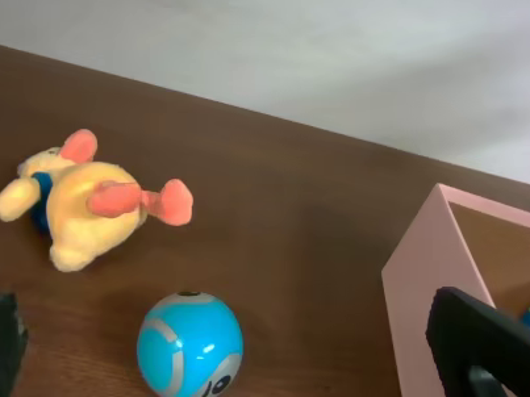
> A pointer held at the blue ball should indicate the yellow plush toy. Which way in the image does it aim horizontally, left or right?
left
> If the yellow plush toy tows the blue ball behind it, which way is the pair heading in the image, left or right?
left
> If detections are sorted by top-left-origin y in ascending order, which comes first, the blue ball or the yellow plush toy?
the yellow plush toy
